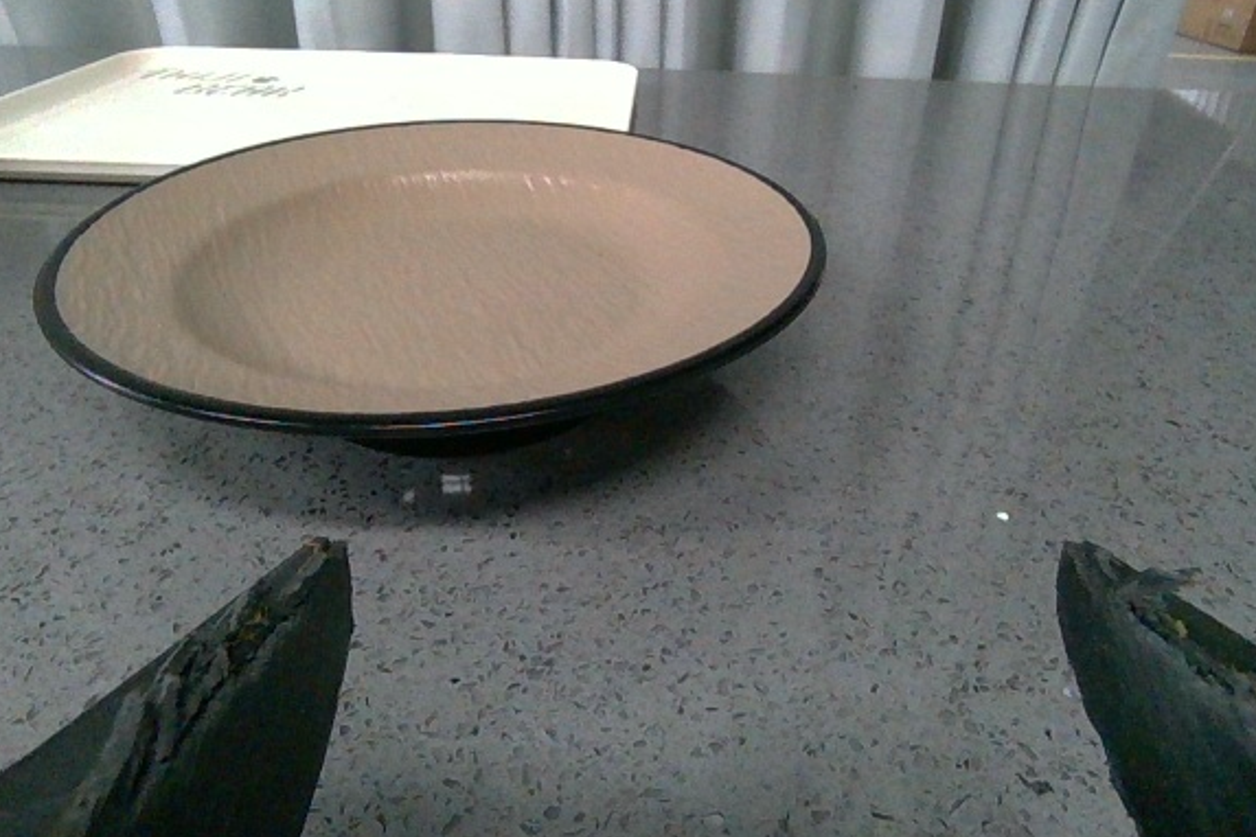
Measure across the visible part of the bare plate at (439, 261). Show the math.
Physical span ~ 20.1 cm
Edge pixels: (36, 285), (818, 285)
Span in the image = 818 - 36 = 782 px
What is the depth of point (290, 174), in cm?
31.6
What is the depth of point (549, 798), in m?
0.156
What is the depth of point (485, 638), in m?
0.188
